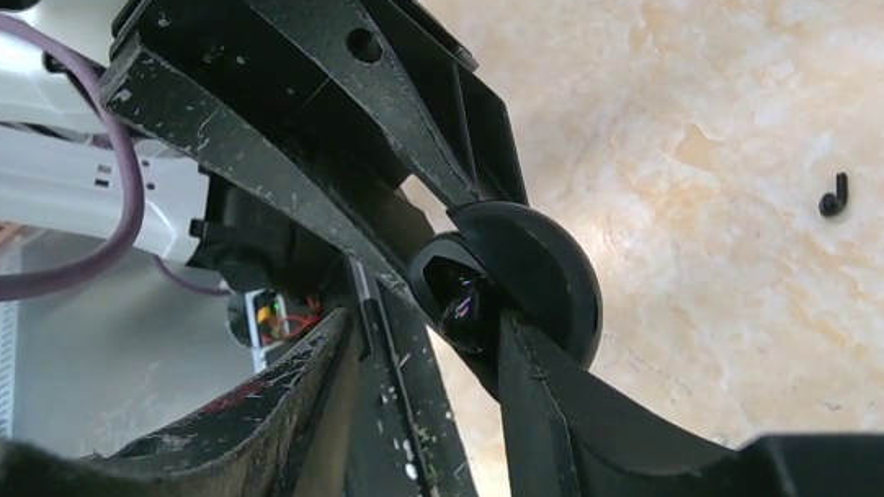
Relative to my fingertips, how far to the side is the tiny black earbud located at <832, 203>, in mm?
Just about 248 millimeters to the right.

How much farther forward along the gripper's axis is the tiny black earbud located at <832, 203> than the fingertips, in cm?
19.1 centimeters from the fingertips.

